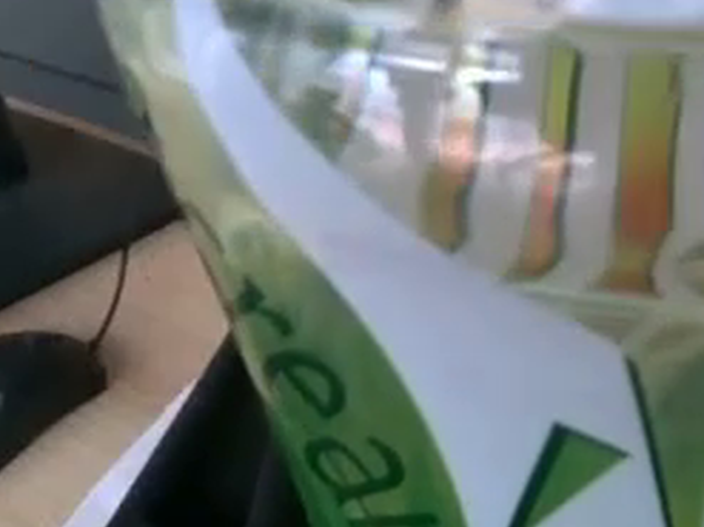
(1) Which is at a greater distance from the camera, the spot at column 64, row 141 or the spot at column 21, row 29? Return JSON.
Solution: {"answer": "spot at column 64, row 141"}
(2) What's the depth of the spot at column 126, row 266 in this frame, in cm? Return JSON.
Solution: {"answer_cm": 47.7}
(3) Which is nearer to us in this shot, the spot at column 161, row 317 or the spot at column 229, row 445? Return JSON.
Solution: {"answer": "spot at column 229, row 445"}
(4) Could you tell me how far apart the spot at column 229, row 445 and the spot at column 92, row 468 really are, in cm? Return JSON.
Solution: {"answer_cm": 28.3}
